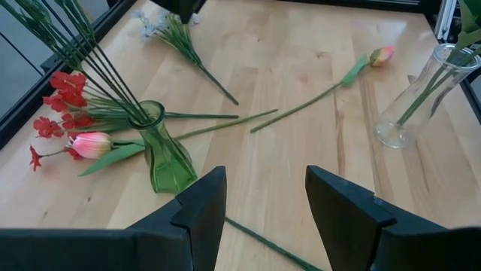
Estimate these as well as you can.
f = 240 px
From which side should air be blown at the green vase to move it toward the photo's middle, left or right?

left

Suppose each object is pasted where the other one was. Is the pink bud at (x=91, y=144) now to the right or left of the green vase?

right

If the robot turned its wrist camera as little as possible so that the bloom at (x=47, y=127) just slipped out of view, would it turn left or right?

right

Would a sideways shift to the camera's right take the gripper away from or toward the bloom?

away from

Hooking the pink bud and towing it leftward across the picture would take it which way, toward the centre or away from the centre?

away from the centre

